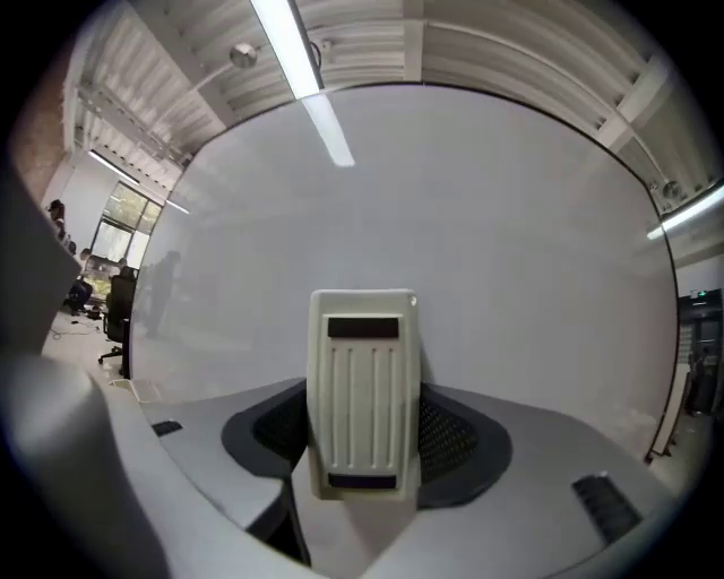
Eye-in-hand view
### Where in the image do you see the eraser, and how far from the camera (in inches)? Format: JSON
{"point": [362, 390], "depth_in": 3.0}

